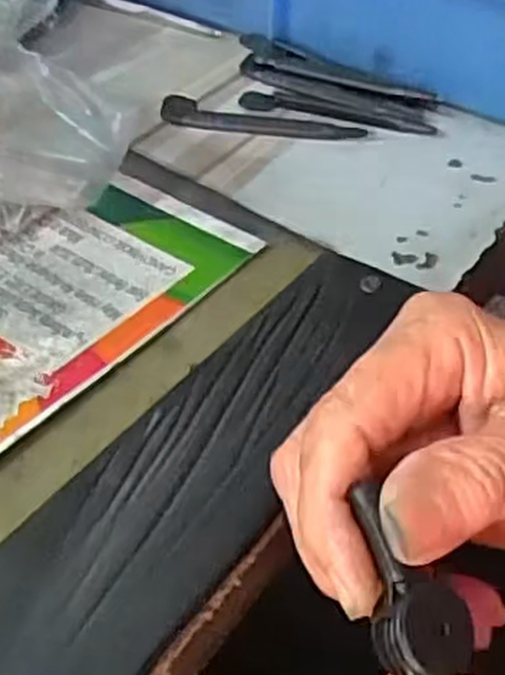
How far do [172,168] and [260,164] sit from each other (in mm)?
40

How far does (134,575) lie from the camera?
220 millimetres

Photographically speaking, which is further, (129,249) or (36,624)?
(129,249)

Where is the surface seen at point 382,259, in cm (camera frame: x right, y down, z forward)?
(5.2, -3.2, 33.9)

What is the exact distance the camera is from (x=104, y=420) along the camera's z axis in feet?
0.881

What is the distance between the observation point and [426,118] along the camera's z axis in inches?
16.57

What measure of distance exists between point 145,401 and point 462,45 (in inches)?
10.05

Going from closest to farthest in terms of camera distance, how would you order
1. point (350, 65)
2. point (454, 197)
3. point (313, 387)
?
1. point (313, 387)
2. point (454, 197)
3. point (350, 65)

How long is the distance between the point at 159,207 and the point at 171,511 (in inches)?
6.30

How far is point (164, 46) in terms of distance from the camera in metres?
0.482

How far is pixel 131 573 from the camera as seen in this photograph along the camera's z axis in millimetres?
220

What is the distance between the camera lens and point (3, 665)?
202mm

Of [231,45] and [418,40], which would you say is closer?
[418,40]

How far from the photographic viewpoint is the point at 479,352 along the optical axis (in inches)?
8.23

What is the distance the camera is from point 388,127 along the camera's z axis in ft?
1.366

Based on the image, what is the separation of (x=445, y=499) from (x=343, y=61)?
332mm

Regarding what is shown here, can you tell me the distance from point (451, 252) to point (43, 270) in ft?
0.529

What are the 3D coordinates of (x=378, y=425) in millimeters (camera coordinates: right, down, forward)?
(29, 20, 198)

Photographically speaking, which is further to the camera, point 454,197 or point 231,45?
point 231,45

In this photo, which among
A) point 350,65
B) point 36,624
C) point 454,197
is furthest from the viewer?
point 350,65

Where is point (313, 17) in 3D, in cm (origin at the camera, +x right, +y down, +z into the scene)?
(3.3, -17.3, 45.1)

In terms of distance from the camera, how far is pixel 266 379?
0.273 meters

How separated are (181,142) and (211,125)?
2.2cm
